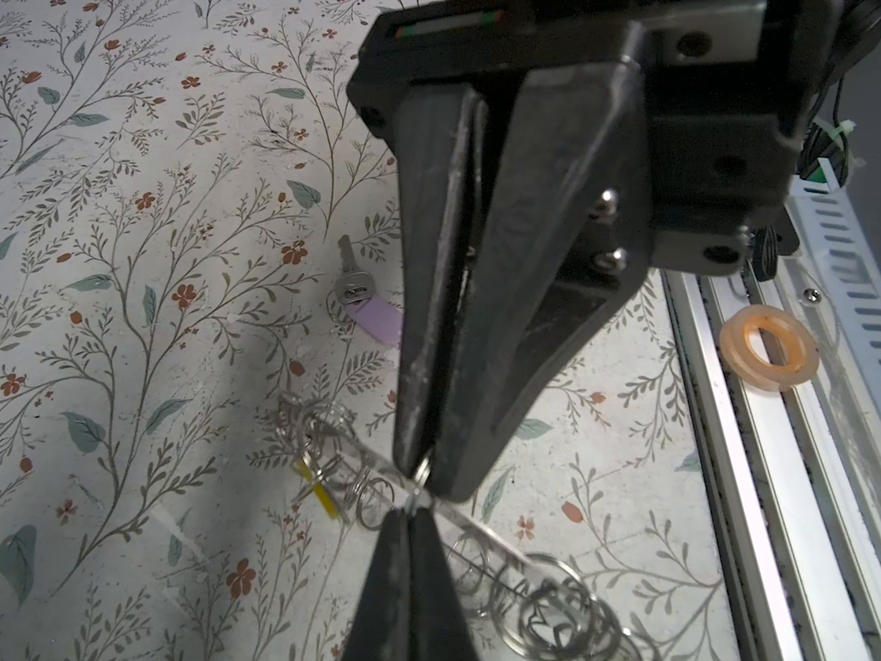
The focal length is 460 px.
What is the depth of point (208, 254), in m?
0.317
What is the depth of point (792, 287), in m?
0.293
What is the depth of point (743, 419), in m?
0.262
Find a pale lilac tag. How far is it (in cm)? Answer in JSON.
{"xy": [372, 314], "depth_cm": 28.8}
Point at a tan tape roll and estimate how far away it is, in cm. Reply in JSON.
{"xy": [766, 375], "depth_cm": 25.8}
